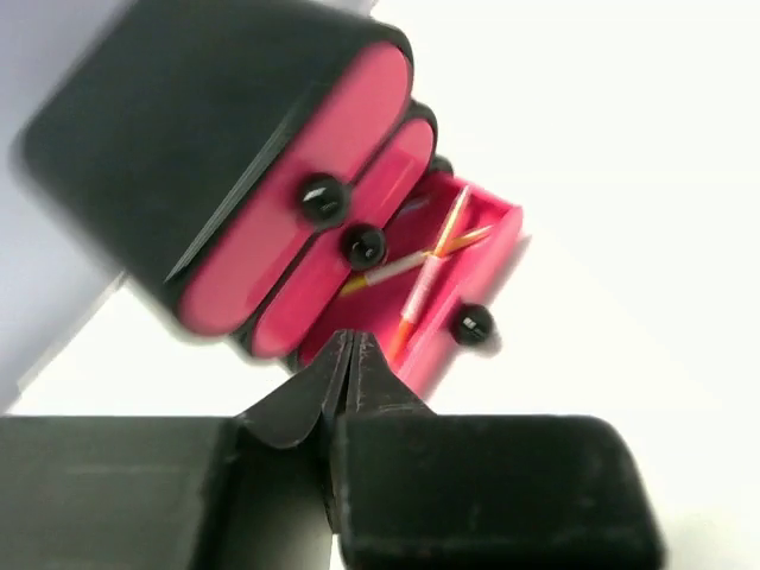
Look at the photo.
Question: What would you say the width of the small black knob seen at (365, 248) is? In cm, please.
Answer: about 2.7cm

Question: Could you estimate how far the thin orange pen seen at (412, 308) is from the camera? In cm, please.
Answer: about 34.7cm

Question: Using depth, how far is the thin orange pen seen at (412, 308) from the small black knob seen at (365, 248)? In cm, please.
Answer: about 7.9cm

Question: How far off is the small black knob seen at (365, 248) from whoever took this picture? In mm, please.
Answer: about 288mm

